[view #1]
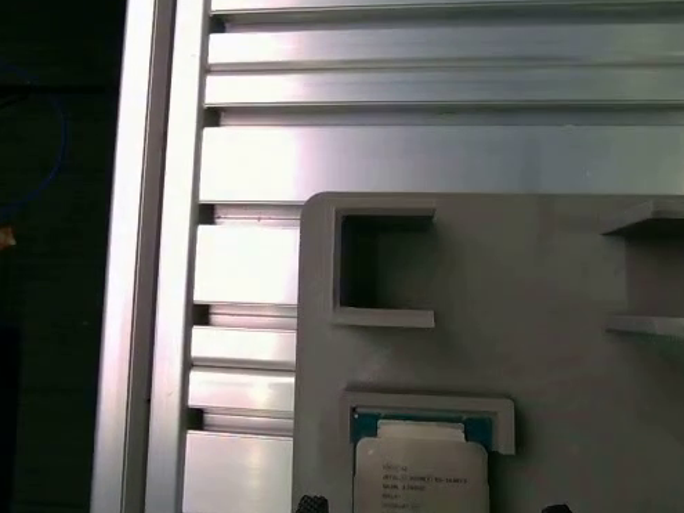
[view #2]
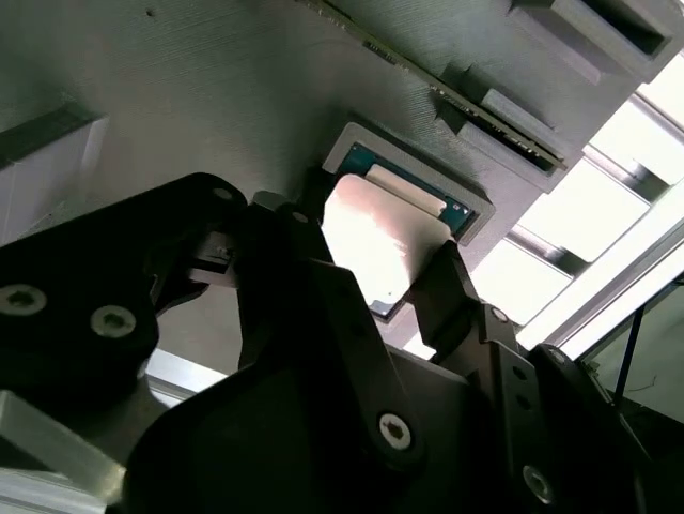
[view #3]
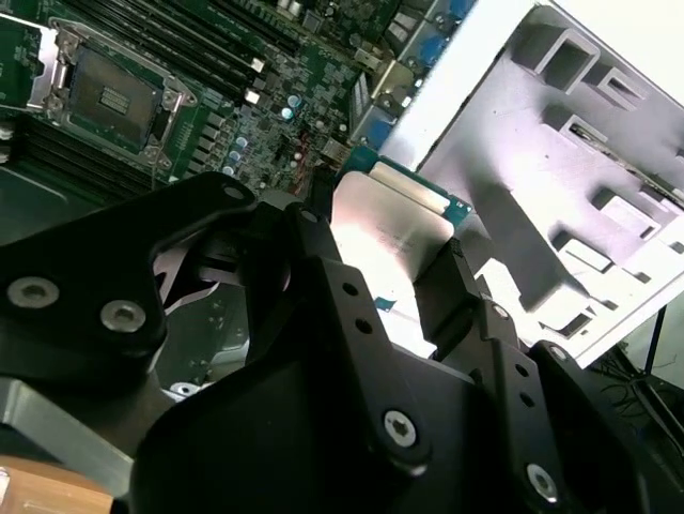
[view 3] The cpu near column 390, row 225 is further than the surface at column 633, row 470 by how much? 2.4 in.
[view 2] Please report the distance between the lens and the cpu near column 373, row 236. 5.5 in.
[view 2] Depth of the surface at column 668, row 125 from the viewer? 5.6 in.
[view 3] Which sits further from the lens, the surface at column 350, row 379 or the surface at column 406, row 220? The surface at column 406, row 220.
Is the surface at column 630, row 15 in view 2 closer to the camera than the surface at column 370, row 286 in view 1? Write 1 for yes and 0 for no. 1
